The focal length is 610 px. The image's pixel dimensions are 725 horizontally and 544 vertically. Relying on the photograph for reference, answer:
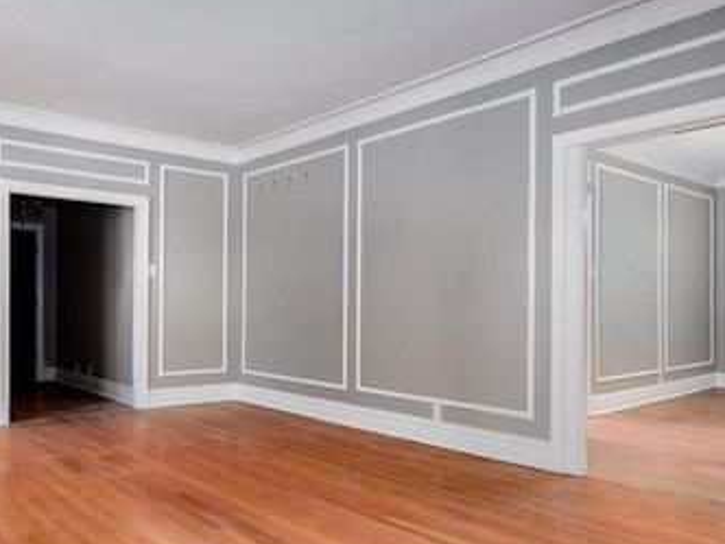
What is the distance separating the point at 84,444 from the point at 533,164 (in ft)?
12.2

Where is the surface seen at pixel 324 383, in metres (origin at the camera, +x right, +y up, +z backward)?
(-0.37, -1.02, -5.52)

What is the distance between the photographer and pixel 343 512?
3079 mm

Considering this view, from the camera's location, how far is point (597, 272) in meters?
6.24

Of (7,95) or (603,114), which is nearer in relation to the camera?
(603,114)

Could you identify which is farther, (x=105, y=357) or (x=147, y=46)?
(x=105, y=357)

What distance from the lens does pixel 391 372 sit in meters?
4.96

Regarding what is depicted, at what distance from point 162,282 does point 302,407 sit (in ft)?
6.13

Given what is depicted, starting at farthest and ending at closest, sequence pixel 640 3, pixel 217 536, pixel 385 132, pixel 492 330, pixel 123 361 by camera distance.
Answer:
pixel 123 361, pixel 385 132, pixel 492 330, pixel 640 3, pixel 217 536

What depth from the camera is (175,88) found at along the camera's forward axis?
15.2ft

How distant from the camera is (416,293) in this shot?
4846mm

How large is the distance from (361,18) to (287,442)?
2.97m

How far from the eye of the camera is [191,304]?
616 centimetres

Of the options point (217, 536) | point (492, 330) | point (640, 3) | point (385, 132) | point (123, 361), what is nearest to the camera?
point (217, 536)

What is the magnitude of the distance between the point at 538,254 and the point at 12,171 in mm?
4263

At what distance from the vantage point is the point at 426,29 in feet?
12.6

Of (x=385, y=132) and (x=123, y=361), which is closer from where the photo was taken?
(x=385, y=132)

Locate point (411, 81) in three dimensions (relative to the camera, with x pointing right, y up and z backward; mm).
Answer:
(336, 1410, -4728)

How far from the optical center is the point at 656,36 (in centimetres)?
366

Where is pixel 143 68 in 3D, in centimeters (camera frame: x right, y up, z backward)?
(-156, 143, -423)

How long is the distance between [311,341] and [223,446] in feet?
5.12

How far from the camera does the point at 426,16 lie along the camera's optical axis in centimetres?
365

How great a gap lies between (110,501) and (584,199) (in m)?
3.29
